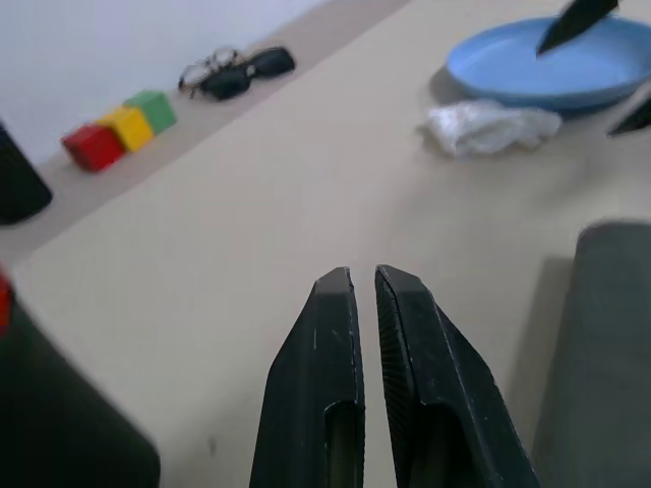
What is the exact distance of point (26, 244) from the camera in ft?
1.195

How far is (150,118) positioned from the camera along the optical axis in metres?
0.496

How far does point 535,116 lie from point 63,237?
416 mm

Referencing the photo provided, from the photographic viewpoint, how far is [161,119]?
0.506 meters

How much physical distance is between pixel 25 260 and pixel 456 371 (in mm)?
392

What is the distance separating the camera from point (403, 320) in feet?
0.232

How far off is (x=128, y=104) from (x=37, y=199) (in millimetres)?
166

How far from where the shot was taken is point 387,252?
0.252 m

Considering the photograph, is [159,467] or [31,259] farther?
[31,259]

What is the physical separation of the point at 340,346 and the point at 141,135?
50.5 centimetres

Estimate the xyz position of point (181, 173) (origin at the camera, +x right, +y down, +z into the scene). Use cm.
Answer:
(-14.0, -7.1, 39.4)

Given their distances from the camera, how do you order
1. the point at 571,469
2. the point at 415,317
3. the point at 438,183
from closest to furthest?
the point at 415,317 → the point at 571,469 → the point at 438,183

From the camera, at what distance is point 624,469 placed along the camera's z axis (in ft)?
0.450

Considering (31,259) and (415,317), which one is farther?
(31,259)

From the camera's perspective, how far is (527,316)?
0.656 feet

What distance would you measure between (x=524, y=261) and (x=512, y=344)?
0.186ft

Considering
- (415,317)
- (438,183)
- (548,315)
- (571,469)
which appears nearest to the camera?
(415,317)

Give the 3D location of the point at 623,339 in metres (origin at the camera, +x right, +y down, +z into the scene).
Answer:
(0.129, 0.041, 0.173)

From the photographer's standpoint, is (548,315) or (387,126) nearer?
(548,315)

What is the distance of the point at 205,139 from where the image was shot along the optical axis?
43.4 centimetres

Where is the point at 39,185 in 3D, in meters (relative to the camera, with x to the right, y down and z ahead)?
(-0.299, -0.063, 0.418)

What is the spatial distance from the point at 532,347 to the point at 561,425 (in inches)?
1.61

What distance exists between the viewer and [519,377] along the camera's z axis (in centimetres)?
17.7
